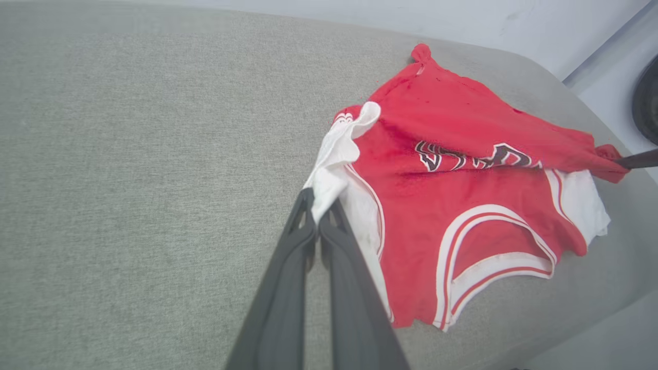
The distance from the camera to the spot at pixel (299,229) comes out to 3.1 inches.
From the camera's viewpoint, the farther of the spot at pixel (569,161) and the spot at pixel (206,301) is the spot at pixel (569,161).
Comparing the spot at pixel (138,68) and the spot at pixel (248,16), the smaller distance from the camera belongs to the spot at pixel (138,68).
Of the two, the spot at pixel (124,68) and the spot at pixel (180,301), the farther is the spot at pixel (124,68).
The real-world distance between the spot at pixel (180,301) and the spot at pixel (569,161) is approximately 17.1 inches.
